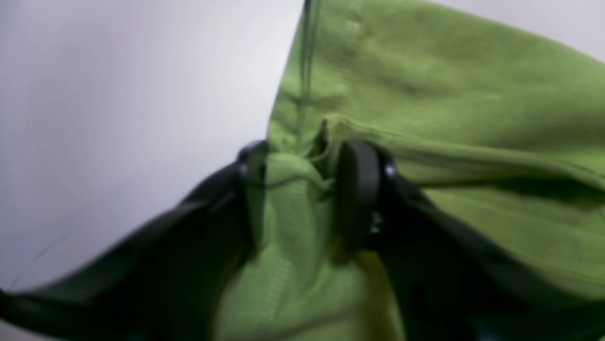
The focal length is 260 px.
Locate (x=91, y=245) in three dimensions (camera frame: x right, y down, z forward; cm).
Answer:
(-10.6, 3.5, 12.5)

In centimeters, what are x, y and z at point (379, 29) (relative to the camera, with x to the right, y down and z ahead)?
(3.7, -7.3, 13.0)

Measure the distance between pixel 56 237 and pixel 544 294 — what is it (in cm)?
18.6

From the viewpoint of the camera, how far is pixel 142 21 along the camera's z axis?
0.142m

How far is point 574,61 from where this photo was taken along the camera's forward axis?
0.127 meters

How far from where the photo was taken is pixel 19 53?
0.137 m

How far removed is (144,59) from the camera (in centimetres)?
14.0

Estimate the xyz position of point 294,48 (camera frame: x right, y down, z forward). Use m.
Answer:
(-0.007, -0.069, 0.142)

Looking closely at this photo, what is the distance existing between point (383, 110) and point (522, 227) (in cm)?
8.8

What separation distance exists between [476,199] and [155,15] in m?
0.197

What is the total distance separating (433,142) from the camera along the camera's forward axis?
4.80 inches

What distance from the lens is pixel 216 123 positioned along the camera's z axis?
13.6 cm

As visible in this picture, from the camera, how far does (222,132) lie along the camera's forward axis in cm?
13.5

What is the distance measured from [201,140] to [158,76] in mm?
43

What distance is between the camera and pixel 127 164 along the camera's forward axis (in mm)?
132

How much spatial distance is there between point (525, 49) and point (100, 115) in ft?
0.735

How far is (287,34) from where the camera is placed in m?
0.143

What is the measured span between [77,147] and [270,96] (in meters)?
0.103
